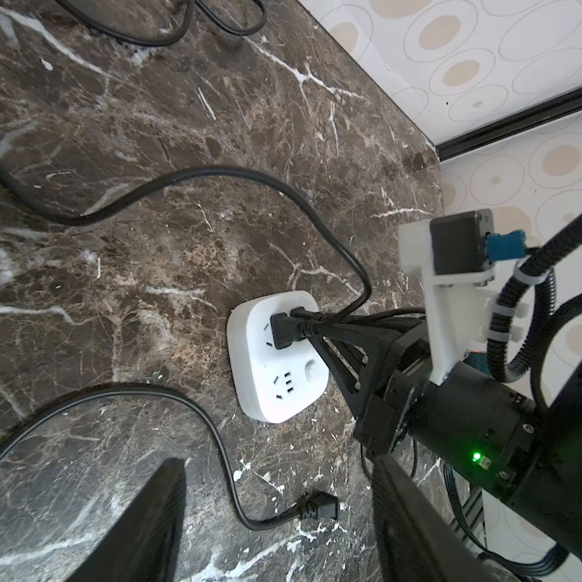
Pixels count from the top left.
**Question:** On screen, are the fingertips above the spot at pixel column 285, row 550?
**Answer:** Yes.

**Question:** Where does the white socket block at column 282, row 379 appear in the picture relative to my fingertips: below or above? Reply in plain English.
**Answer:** In the picture, the white socket block at column 282, row 379 is above the fingertips.

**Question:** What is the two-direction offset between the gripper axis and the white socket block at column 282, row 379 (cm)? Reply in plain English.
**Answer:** The sideways and vertical offset from the gripper's axis to the white socket block at column 282, row 379 is 0.5 cm to the right and 9.8 cm down.

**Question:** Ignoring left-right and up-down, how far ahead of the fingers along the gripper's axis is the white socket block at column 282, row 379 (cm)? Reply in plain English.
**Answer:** Moving straight along its axis, the tool tip reaches the level of the white socket block at column 282, row 379 after 15.2 cm.

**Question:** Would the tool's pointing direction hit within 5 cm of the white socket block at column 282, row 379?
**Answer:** no

